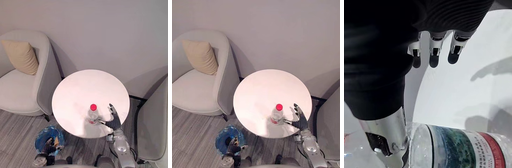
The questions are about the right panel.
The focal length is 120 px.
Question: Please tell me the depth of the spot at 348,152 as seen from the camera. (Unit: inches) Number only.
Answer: 4

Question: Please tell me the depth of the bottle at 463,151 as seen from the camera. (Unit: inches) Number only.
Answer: 4

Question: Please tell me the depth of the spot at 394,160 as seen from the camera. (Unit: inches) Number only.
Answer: 3

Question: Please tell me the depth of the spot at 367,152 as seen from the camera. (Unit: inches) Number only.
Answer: 4

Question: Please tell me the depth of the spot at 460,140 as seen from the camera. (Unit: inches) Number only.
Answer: 5

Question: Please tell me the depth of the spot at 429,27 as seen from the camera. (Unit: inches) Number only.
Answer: 3

